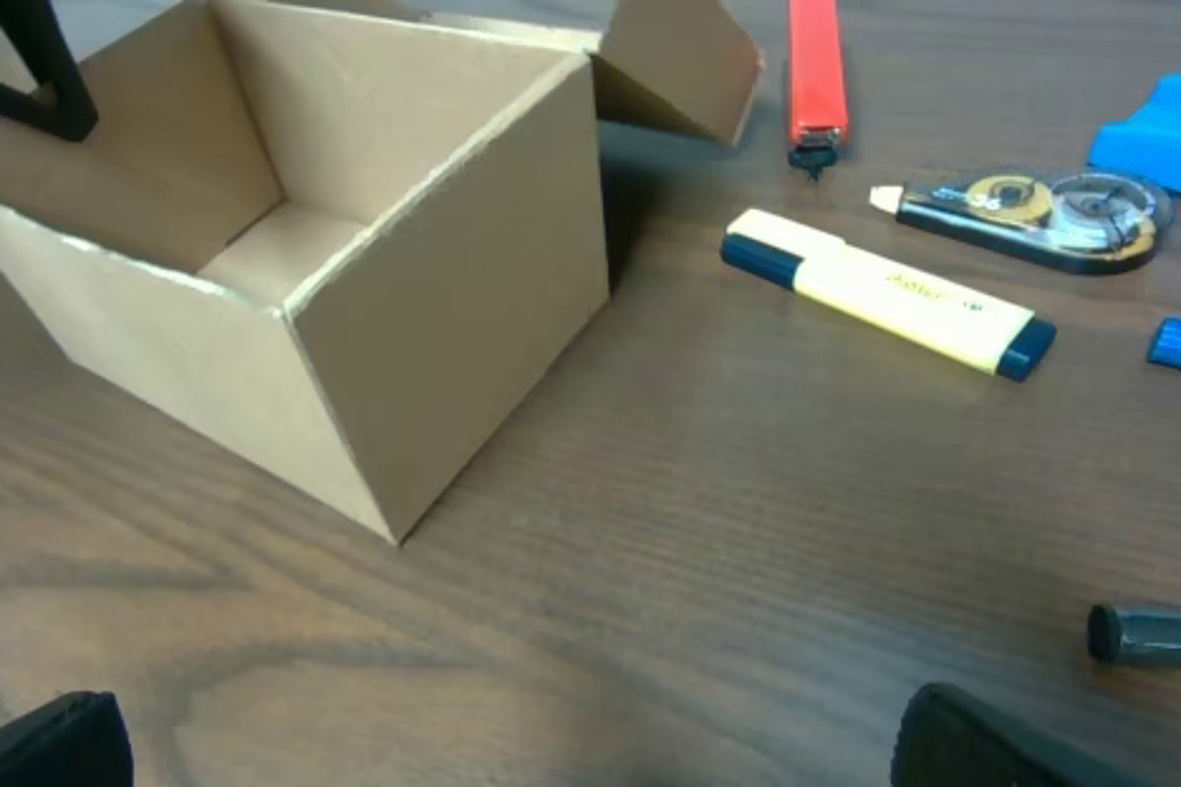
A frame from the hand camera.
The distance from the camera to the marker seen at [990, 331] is 26.2 cm.
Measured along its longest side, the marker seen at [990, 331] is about 11.6 cm.
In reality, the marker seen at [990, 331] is 2.3 cm wide.
